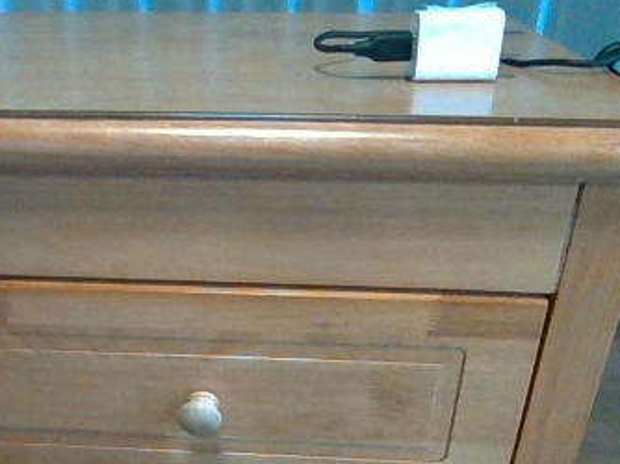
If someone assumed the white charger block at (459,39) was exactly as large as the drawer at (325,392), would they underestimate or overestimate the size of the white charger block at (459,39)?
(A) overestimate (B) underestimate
(A)
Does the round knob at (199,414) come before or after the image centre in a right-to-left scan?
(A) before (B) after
(B)
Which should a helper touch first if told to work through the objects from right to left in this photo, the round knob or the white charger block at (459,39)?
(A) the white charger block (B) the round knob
(A)
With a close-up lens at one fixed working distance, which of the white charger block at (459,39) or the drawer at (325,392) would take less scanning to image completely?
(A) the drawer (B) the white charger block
(B)
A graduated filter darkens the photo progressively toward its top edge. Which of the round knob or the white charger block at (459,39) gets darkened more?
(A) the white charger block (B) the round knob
(A)
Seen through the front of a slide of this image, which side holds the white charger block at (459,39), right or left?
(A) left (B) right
(B)
